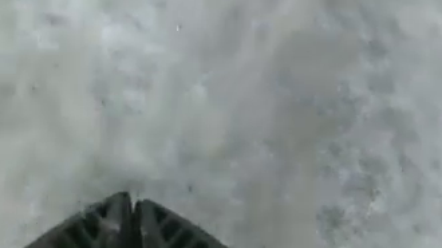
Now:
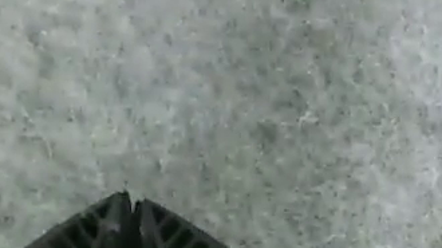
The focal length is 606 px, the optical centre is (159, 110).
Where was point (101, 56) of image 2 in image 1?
[167, 117]
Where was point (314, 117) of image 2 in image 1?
[386, 201]
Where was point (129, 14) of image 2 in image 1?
[201, 74]
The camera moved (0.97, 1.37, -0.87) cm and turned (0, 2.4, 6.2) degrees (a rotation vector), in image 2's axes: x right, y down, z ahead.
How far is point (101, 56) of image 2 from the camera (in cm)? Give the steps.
Match in image 1: (167, 117)
Lens distortion: small
Corrected for the turn = (167, 117) rotated by (0, -2.4, -6.2) degrees = (142, 117)
Shift in y = 117 − 56 = 61 px
Pixels from centre = 117 − 110 = 7 px
Depth = (focal length × move down − pixels from centre × move ahead) ÷ shift = (606 × 1.37 − 7 × (-0.87)) ÷ 61 = (830.22 − (-6.09)) ÷ 61 = 836.31 ÷ 61 = 13.7 cm
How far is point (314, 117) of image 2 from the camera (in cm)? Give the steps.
Match in image 1: (386, 201)
Lens distortion: small
Corrected for the turn = (386, 201) rotated by (0, -2.4, -6.2) degrees = (366, 176)
Shift in y = 176 − 117 = 59 px
Pixels from centre = 176 − 110 = 66 px
Depth = (focal length × move down − pixels from centre × move ahead) ÷ shift = (606 × 1.37 − 66 × (-0.87)) ÷ 59 = (830.22 − (-57.42)) ÷ 59 = 887.64 ÷ 59 = 15.0 cm
